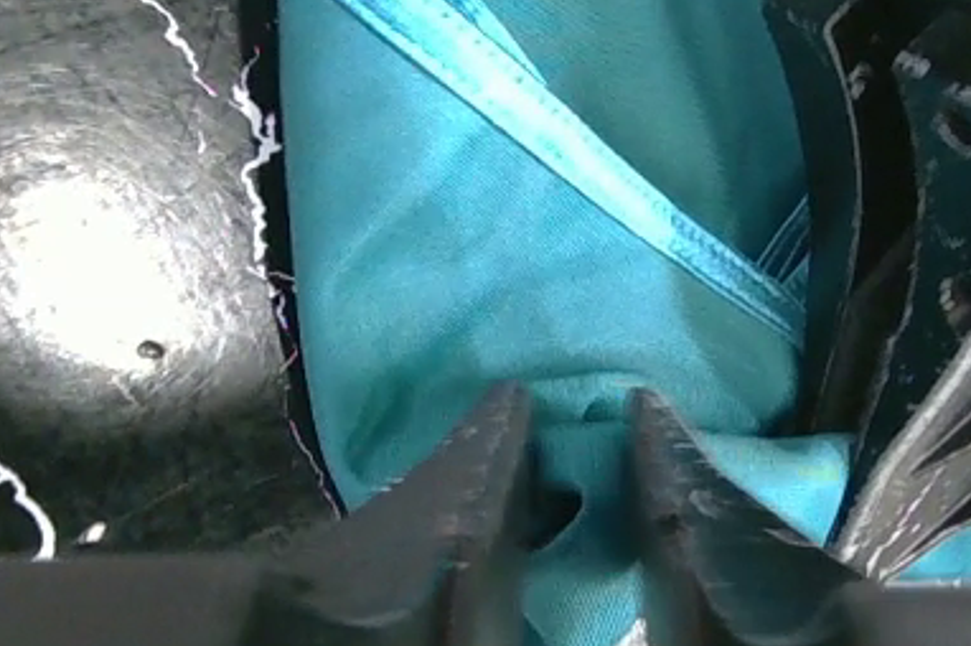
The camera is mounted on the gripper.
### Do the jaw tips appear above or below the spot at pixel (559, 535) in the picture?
Above.

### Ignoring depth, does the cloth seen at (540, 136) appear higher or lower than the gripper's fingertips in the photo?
Higher.

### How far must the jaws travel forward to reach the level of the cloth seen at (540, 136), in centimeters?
Approximately 3.6 cm.

